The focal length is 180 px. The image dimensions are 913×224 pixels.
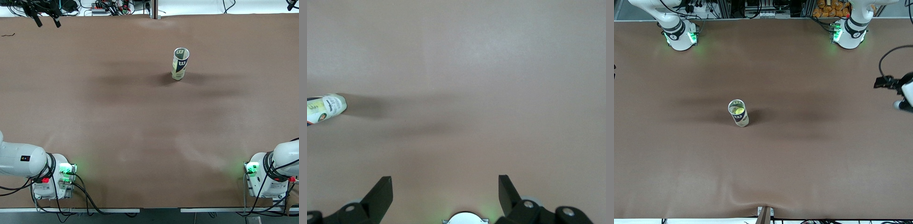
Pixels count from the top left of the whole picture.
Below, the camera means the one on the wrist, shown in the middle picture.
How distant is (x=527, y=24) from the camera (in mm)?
541

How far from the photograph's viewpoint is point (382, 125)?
0.633m

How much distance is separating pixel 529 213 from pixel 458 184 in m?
0.631

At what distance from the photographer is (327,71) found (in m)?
0.589

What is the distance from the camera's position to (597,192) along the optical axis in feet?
2.234

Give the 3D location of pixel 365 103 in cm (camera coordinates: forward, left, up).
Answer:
(61.4, 31.2, 3.0)

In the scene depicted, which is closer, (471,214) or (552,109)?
(552,109)

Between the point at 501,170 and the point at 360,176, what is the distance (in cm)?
53.4

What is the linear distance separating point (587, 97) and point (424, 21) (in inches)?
22.68

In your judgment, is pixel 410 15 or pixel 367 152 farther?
pixel 367 152

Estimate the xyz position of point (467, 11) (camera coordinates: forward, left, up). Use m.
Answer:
(0.536, -0.029, 0.303)

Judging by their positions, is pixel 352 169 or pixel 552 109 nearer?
pixel 552 109

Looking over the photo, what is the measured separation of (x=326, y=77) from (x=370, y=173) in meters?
0.373

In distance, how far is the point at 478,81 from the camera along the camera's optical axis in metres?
0.588

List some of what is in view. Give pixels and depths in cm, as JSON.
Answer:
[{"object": "can", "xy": [325, 108], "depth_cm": 50.8}]

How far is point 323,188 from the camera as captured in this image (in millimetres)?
703

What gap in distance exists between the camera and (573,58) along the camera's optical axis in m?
0.563

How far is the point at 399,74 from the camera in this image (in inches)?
23.12
